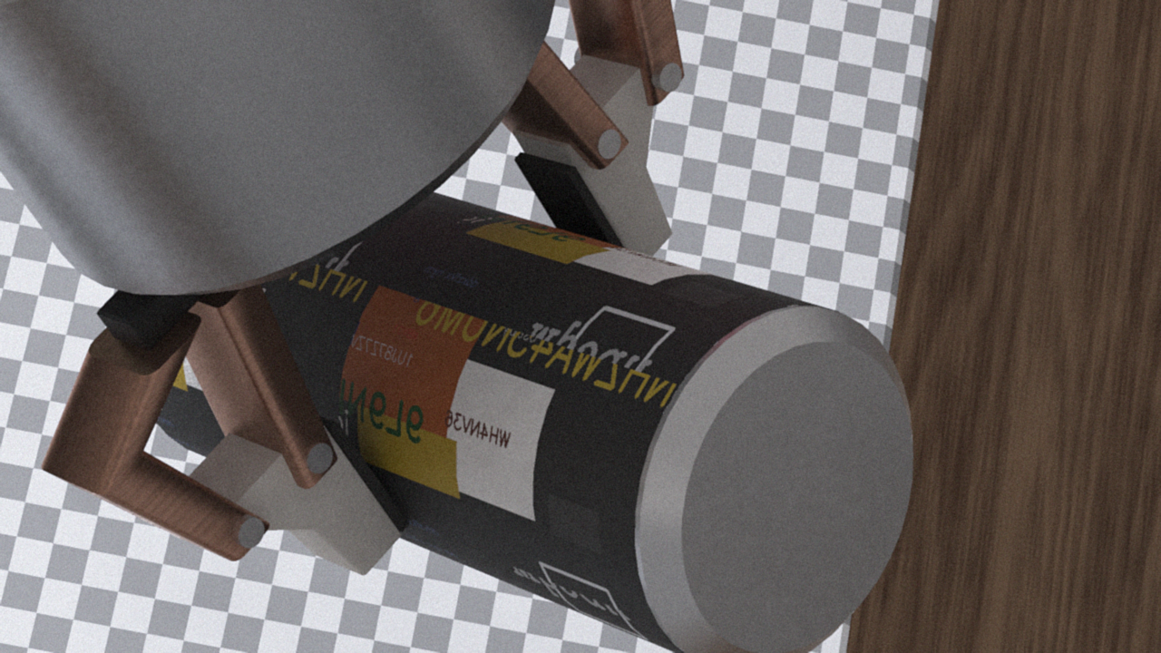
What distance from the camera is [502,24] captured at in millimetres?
470

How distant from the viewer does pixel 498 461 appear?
49.4 centimetres

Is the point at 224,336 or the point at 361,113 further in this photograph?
the point at 224,336

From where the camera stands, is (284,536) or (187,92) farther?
(284,536)

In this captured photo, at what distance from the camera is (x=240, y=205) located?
0.46 metres

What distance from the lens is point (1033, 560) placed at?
1.59m

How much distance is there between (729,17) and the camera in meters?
0.90

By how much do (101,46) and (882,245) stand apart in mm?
454

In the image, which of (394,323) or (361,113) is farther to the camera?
(394,323)

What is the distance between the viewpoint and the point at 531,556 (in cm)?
49.6

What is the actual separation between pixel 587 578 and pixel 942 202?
1181 millimetres

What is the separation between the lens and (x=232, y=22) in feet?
1.46

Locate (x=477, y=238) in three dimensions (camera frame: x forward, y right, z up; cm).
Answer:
(52.2, -1.5, 1.3)

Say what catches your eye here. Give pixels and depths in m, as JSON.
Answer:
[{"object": "can", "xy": [604, 424], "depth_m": 0.479}]

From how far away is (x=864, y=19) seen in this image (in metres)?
0.90

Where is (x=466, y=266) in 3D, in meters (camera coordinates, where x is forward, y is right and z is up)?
(0.516, -0.017, 0.009)

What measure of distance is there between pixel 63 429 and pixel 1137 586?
3.768 feet

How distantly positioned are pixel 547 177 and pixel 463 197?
339mm
